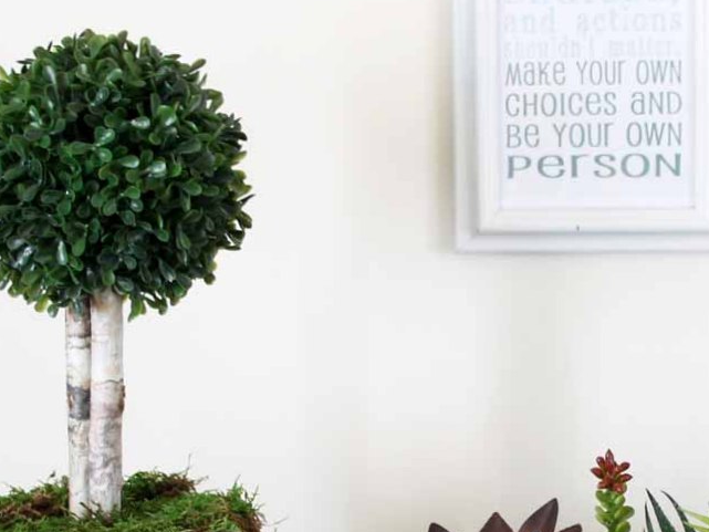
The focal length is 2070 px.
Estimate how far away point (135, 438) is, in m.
1.407
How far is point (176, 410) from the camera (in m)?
1.402
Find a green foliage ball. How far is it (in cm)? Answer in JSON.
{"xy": [101, 175], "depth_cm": 108.7}
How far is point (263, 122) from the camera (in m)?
1.380
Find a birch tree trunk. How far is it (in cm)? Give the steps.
Location: (105, 400)
Edge pixels: (105, 513), (107, 290)
Size in pixels = sqrt((107 - 105)**2 + (513 - 290)**2) = 223 px
True size ~ 12.5 cm
Depth = focal length * true size / size in pixels = 2070 * 12.5 / 223 = 116.0 cm
